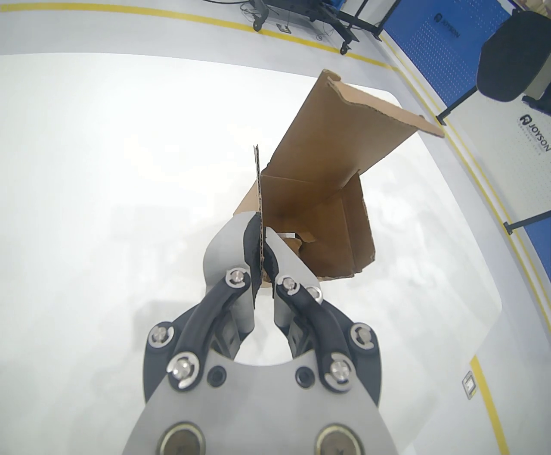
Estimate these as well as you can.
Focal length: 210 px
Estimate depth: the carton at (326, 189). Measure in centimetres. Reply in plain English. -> Relative to the camera, the carton at (326, 189) sits at a depth of 16.8 centimetres.
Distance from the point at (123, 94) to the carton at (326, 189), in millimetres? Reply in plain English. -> Measured in 3D, the distance from the carton at (326, 189) to the point at (123, 94) is 267 millimetres.
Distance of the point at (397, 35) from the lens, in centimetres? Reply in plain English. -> From the lens, the point at (397, 35) is about 242.2 centimetres away.
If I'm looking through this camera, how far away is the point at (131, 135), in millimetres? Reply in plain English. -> Measured from the camera, the point at (131, 135) is 224 millimetres away.
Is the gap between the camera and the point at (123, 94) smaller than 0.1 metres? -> No.
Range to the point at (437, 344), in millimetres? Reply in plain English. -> The camera is separated from the point at (437, 344) by 301 millimetres.
